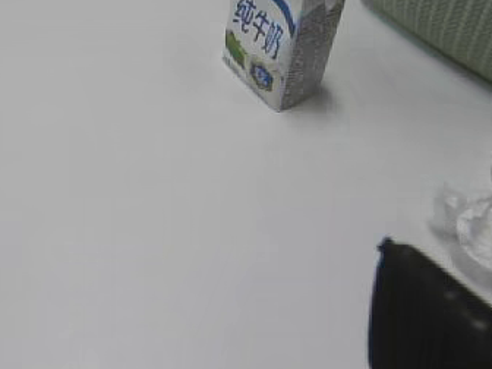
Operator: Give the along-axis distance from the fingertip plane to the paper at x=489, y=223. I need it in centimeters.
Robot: 27.2
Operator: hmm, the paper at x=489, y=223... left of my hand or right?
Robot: right
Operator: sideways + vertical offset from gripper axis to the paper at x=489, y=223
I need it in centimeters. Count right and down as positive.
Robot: (18.5, 13.9)
